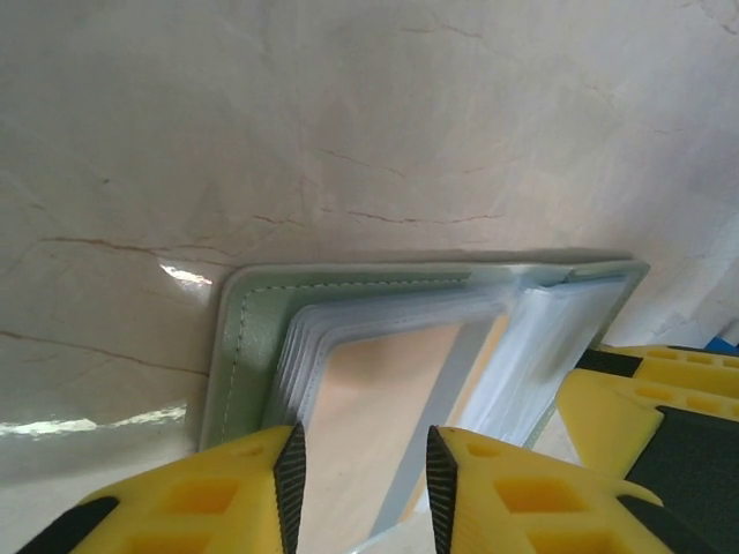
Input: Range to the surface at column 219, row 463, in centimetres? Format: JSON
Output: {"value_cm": 7.2}
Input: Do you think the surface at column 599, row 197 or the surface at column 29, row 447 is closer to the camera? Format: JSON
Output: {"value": "surface at column 29, row 447"}
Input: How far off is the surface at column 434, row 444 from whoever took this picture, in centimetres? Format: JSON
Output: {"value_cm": 8.4}
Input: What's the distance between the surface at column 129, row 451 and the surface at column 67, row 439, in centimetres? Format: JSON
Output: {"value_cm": 1.3}
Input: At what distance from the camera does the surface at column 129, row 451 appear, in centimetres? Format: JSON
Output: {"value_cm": 8.6}
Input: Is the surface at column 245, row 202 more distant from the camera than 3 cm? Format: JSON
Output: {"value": true}
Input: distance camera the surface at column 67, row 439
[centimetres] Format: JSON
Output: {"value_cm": 7.7}
